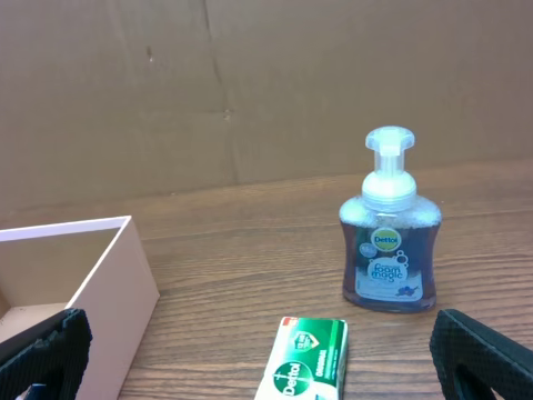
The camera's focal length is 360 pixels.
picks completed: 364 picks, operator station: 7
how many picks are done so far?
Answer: 364 picks
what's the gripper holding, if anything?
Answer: The gripper isn't holding anything.
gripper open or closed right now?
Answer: Open
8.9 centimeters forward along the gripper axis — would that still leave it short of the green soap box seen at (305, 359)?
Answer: Yep.
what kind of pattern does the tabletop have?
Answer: Wood grain
